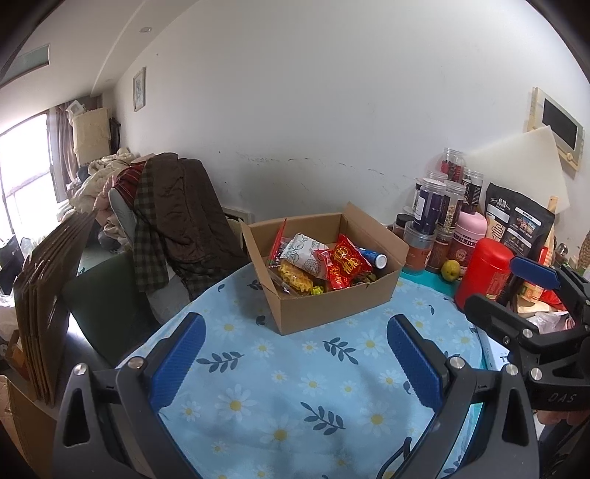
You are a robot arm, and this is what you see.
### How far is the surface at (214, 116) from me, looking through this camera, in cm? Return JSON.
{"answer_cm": 92.5}

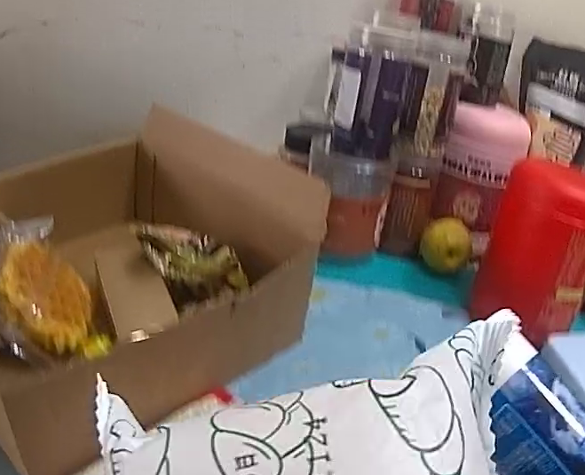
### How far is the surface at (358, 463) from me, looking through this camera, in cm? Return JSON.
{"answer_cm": 7.4}

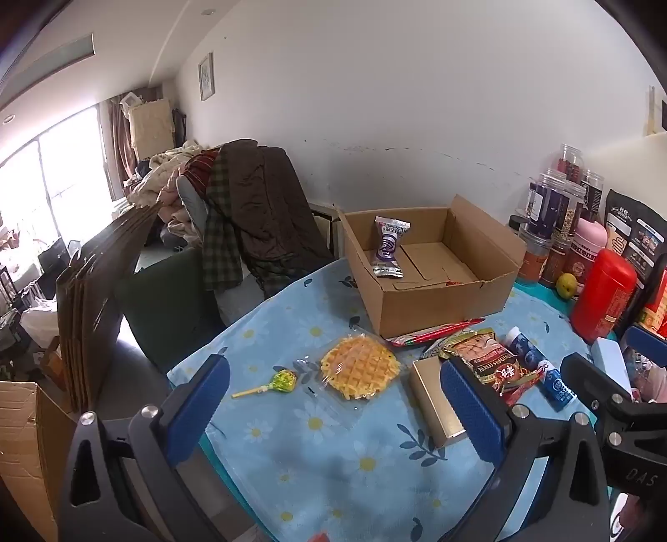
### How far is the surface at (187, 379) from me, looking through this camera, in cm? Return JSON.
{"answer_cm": 27.7}

